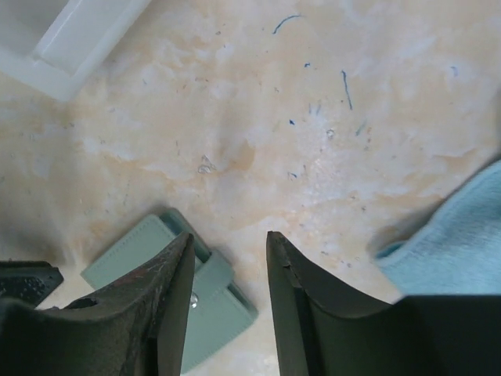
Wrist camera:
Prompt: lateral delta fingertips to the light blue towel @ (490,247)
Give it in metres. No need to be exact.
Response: I'd say 0.16 m to the right.

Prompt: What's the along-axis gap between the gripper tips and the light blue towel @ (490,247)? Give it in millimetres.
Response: 25 mm in the pointing direction.

